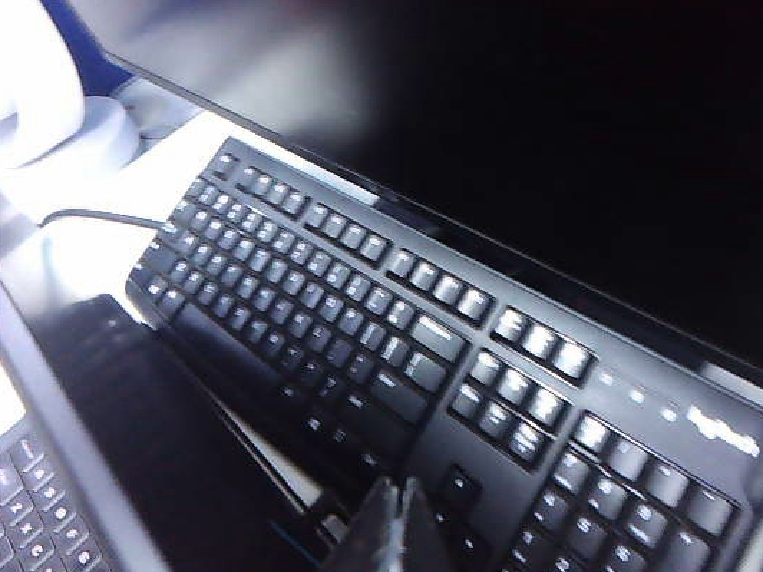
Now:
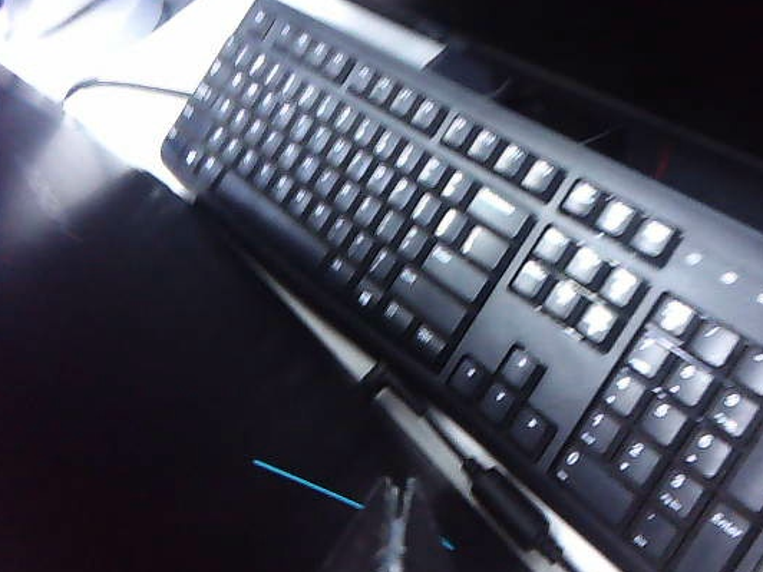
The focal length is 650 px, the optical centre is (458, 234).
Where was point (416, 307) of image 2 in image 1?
[362, 431]
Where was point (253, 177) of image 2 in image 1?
[213, 306]
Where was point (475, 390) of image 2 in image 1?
hidden
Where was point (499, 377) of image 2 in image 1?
[439, 499]
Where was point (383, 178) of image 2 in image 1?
[335, 307]
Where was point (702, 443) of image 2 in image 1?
[622, 557]
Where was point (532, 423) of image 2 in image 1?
[470, 544]
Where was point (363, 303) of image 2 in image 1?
[313, 428]
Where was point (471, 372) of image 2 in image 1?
hidden
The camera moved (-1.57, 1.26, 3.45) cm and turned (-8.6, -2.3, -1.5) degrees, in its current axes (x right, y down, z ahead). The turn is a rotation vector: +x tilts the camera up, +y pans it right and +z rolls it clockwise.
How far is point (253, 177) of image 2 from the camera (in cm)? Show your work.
Same point in image 1: (213, 306)
Lens distortion: small
With the camera's turn undone = (213, 306) rotated by (8.6, 2.3, 1.5) degrees = (243, 202)
Shift in y = 202 − 177 = 25 px
Pixels from centre = 202 − 234 = -32 px
Depth = (focal length × move down − pixels from centre × move ahead) ÷ shift = (650 × 1.26 − (-32) × 3.45) ÷ 25 = (819 − (-110.4)) ÷ 25 = 929.4 ÷ 25 = 37.2 cm
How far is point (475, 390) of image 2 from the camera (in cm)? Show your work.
Same point in image 1: hidden, so can't triangulate
Depth by eye ≈ 27.3 cm
